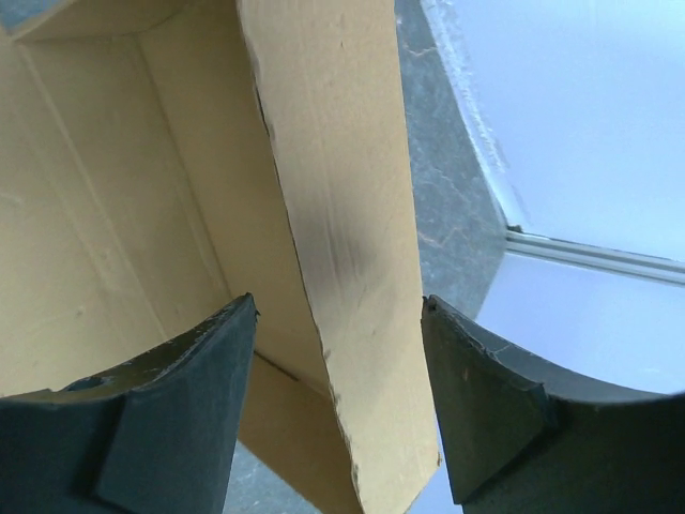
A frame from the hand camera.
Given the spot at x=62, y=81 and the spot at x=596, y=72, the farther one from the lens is the spot at x=596, y=72.
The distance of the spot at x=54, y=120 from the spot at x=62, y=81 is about 2.1 cm.
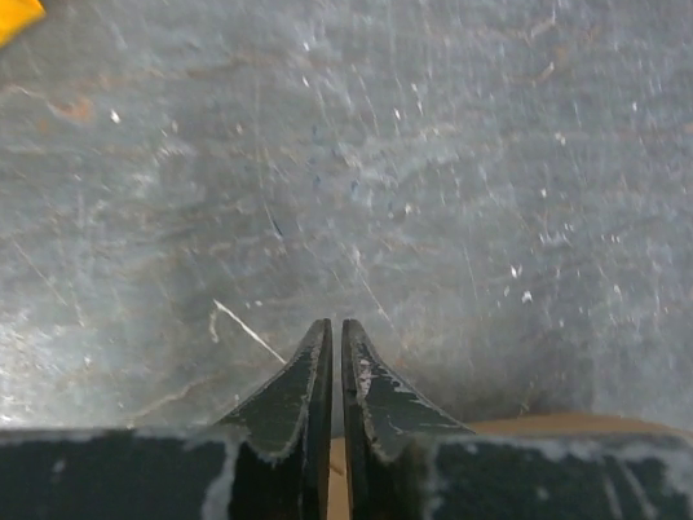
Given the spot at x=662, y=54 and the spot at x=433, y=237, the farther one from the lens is the spot at x=662, y=54.
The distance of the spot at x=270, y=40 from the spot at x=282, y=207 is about 11.0 cm.
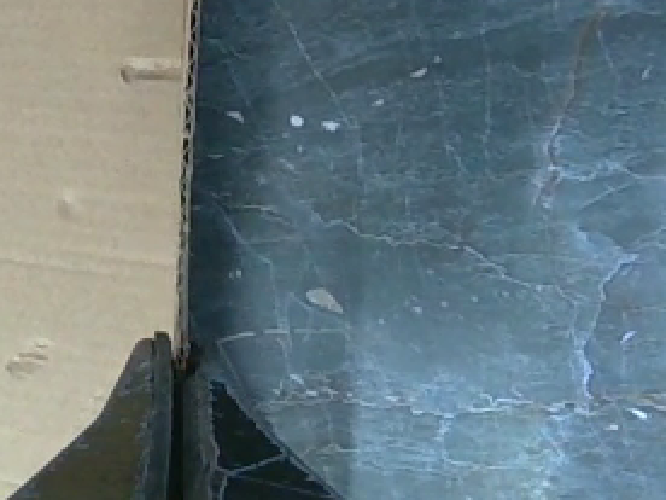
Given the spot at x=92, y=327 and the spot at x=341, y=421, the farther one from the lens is the spot at x=341, y=421.
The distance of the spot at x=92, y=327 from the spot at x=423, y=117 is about 8.1 cm.
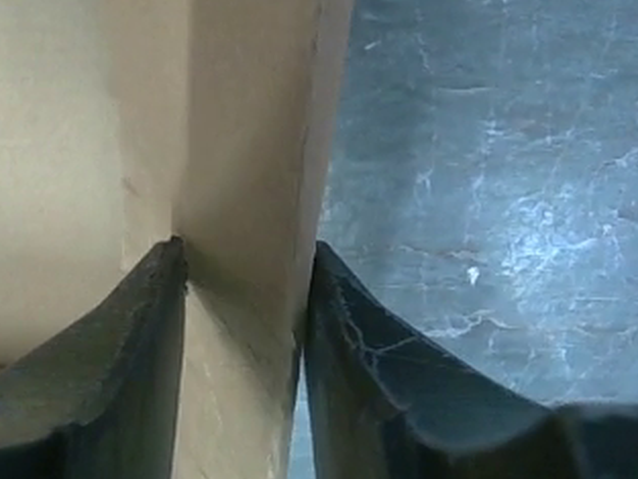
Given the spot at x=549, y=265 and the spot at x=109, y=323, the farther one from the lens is the spot at x=549, y=265.
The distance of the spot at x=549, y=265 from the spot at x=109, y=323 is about 13.2 cm.
